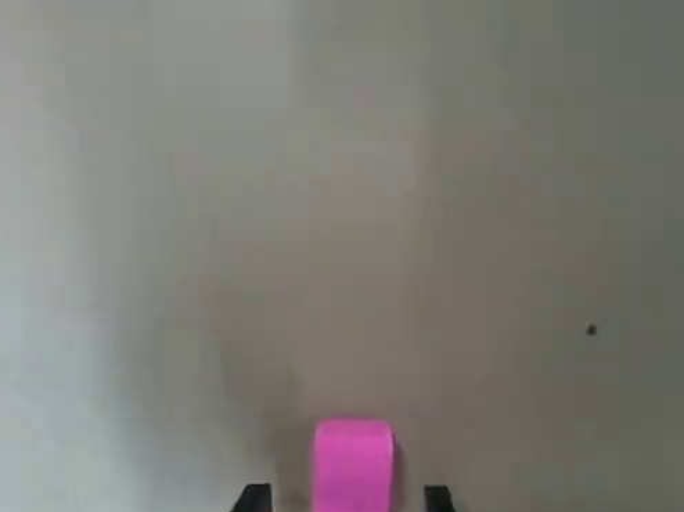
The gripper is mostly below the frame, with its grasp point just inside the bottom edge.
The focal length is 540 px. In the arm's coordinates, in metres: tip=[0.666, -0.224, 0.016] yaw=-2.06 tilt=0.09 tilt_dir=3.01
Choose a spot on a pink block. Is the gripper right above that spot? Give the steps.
Pink block: at (352, 447)
Going straight down, the gripper lands at: (349, 503)
Error right in the picture ≈ 0.001 m
Error up in the picture ≈ 0.017 m
Picture right, in the arm's axes = (cos(yaw), sin(yaw)) = (cos(-2.06), sin(-2.06)) = (-0.470, -0.883)
Picture up, in the arm's axes = (-sin(yaw), cos(yaw)) = (0.883, -0.470)
Move = error right × picture right + error up × picture up = 0.001 × (-0.470, -0.883) + 0.017 × (0.883, -0.470) = (0.015, -0.009) m
Goal = tip + move = (0.666, -0.224) + (0.015, -0.009) = (0.681, -0.233) m
Distance to move = √(0.015² + (-0.009)²) = 0.017 m
Lined up (within 0.02 m)? 0.017 < 0.02, so yes
